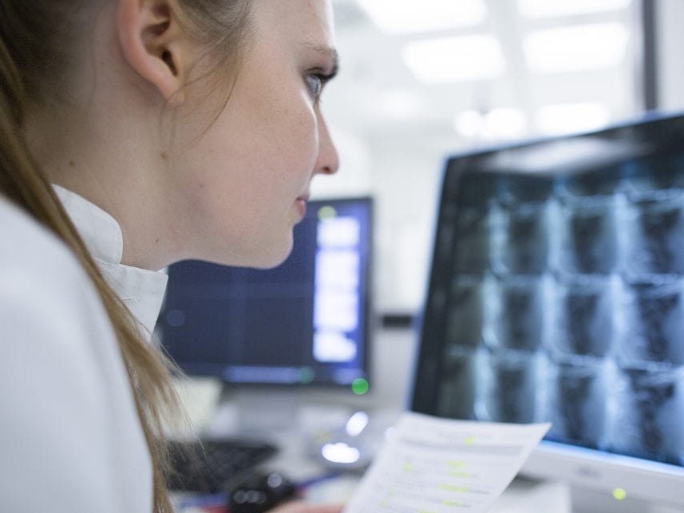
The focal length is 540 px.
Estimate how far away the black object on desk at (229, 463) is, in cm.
91.9
